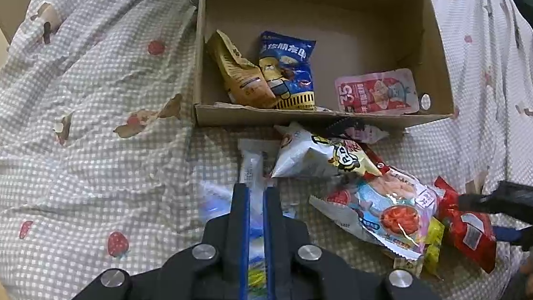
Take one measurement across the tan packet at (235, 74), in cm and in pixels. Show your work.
True span ≈ 3.9 cm
Edge pixels: (223, 82), (253, 64)
Span in pixels = √((253 − 223)² + (82 − 64)²) = 35 px
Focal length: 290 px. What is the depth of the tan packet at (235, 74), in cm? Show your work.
Depth = focal length × true span ÷ span in pixels = 290 × 3.9 ÷ 35 = 32.3 cm
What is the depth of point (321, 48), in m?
0.375
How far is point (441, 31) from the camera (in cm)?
48.6
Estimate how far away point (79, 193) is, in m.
0.246
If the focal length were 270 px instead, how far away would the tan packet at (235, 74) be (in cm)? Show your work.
Depth = focal length × true span ÷ span in pixels = 270 × 3.9 ÷ 35 = 30.1 cm
